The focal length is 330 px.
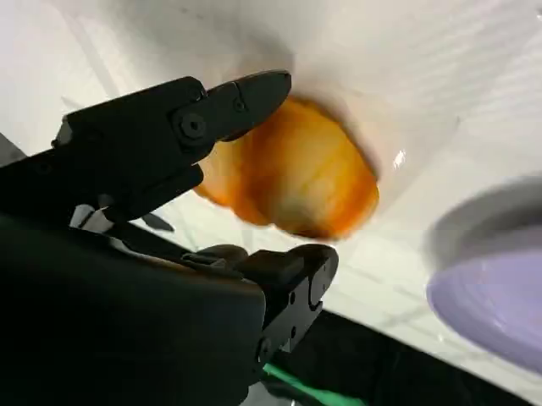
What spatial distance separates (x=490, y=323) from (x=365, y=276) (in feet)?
0.321

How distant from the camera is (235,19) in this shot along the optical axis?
5.03 inches

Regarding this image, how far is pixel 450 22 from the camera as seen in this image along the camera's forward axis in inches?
3.77

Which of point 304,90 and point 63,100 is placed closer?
point 304,90

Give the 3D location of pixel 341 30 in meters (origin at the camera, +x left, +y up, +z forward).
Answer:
(-0.024, 0.060, 0.113)

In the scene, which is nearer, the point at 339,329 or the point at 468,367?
the point at 468,367

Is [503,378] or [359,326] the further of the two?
[359,326]

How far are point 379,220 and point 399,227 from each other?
0.040 ft

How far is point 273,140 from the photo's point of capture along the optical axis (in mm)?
133

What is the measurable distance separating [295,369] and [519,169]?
69.7 cm

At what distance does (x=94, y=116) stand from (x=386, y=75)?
0.322ft

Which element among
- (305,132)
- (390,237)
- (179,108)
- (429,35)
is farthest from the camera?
(390,237)

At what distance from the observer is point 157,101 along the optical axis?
7.7 cm

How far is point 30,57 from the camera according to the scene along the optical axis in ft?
0.756

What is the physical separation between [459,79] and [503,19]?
2.1 cm

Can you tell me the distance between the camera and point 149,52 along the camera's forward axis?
0.548ft

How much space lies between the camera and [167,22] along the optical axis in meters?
0.145

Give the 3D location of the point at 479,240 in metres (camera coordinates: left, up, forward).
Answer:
(-0.109, -0.018, 0.173)

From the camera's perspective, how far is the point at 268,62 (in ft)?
0.455

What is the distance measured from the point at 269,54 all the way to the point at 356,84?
3.8cm

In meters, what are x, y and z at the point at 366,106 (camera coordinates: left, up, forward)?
(-0.039, 0.041, 0.136)

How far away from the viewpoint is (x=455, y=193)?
153 millimetres

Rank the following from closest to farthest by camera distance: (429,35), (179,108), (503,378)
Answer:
(179,108) < (429,35) < (503,378)
